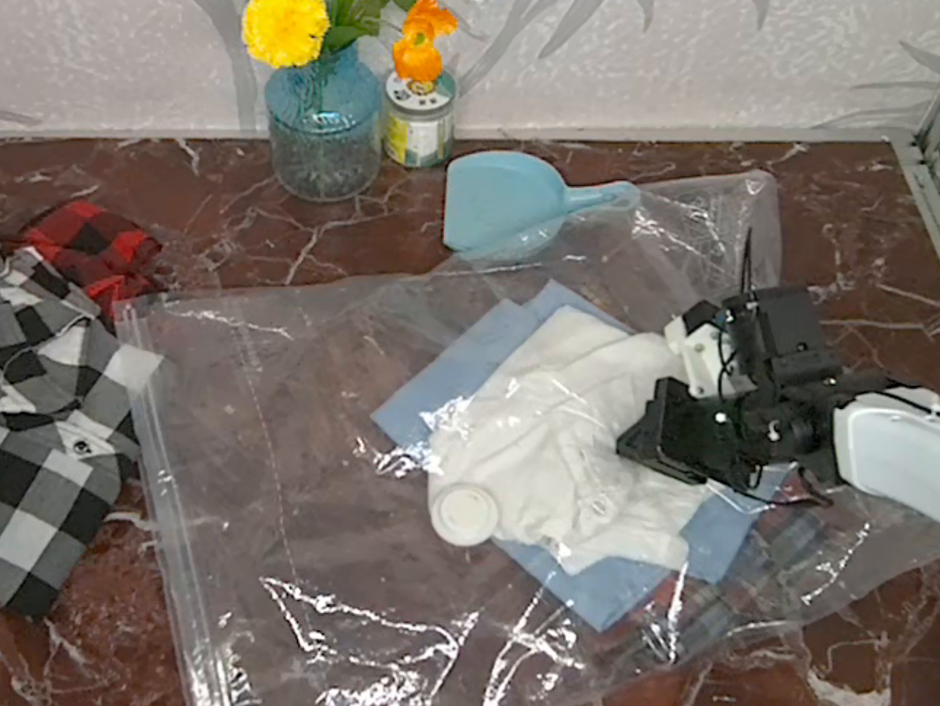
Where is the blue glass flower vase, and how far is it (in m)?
(328, 144), 1.100 m
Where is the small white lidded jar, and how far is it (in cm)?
(416, 136), 117.5 cm
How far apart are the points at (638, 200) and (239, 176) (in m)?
0.44
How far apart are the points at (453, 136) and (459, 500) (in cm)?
46.6
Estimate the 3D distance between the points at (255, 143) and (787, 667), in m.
0.76
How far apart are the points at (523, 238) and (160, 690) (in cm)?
54.3
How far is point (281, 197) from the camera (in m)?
1.19
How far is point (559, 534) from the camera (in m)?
0.85
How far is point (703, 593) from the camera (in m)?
0.87
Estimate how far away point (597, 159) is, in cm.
122.0
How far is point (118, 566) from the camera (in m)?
0.92
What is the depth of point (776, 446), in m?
0.72
